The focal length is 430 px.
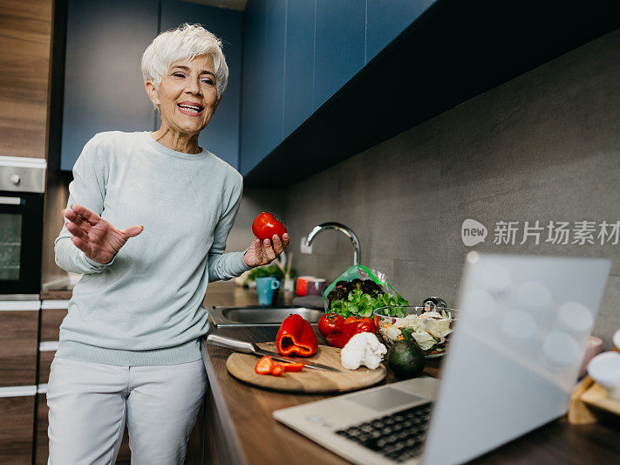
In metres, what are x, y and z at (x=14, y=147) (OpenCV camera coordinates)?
(-1.42, -0.41, 2.07)

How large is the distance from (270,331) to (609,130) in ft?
3.18

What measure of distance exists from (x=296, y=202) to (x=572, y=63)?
204 centimetres

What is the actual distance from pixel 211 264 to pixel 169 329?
11.0 inches

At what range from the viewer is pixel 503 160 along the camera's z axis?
1.03 meters

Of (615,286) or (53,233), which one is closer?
(615,286)

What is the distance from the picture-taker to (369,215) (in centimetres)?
174

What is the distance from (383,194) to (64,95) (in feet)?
6.47

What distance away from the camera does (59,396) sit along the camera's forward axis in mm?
1061

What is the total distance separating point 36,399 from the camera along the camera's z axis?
199 cm

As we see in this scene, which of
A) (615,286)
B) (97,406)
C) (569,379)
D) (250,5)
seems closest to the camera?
(569,379)

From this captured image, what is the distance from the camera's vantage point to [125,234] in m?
0.96

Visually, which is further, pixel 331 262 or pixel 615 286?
pixel 331 262

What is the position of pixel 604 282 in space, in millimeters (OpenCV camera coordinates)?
(393, 66, 581)

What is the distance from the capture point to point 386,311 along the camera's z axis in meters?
1.04

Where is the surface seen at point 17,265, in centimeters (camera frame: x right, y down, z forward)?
(-140, 16, 206)

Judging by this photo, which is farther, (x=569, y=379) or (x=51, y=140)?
(x=51, y=140)

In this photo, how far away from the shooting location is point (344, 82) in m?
0.99

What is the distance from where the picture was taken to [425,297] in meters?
1.32

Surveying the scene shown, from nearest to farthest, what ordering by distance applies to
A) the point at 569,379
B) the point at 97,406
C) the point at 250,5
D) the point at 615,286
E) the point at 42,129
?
the point at 569,379
the point at 615,286
the point at 97,406
the point at 42,129
the point at 250,5

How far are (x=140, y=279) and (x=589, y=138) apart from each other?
1070 mm

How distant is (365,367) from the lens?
836 millimetres

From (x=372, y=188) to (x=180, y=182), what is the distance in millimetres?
785
